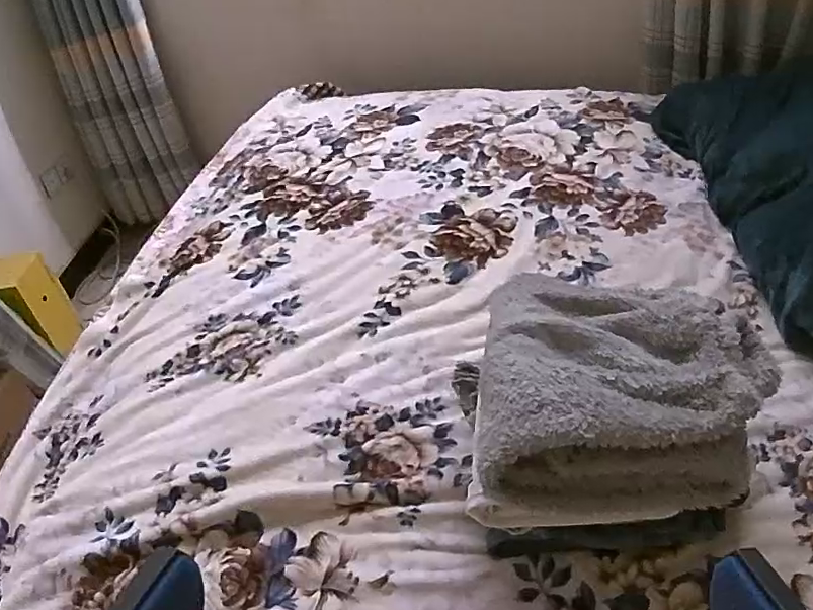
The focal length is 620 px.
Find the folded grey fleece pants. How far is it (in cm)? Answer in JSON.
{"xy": [612, 407], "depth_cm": 54.7}
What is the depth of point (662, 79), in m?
1.60
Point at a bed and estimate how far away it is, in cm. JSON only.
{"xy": [288, 331], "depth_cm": 102.5}
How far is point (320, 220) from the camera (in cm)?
124.9
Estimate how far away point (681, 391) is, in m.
0.56
